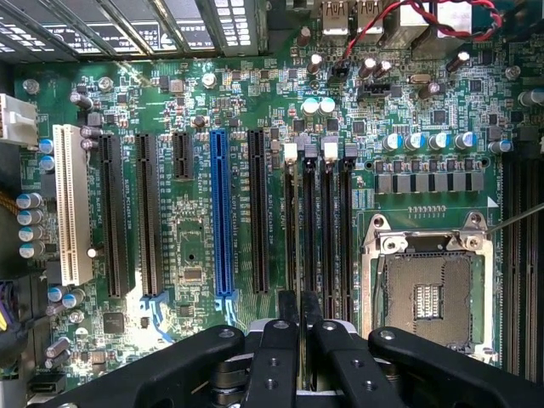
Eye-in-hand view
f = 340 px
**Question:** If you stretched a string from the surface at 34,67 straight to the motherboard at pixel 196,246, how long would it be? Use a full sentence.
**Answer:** The surface at 34,67 and the motherboard at pixel 196,246 sit about 13.7cm from each other.

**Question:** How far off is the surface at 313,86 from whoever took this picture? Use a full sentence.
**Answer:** Measured from the camera, the surface at 313,86 is 18.9cm away.

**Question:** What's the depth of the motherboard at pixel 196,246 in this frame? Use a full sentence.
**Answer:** From the look of it, the motherboard at pixel 196,246 is 19.4cm from the camera.

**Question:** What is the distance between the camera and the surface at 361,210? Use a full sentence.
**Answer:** The depth of the surface at 361,210 is 19.2cm.

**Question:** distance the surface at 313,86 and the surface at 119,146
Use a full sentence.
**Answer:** As the crow flies, the surface at 313,86 to the surface at 119,146 is 11.5cm.

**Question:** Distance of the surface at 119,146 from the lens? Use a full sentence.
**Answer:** Along the camera's viewing axis, the surface at 119,146 is 18.8cm out.

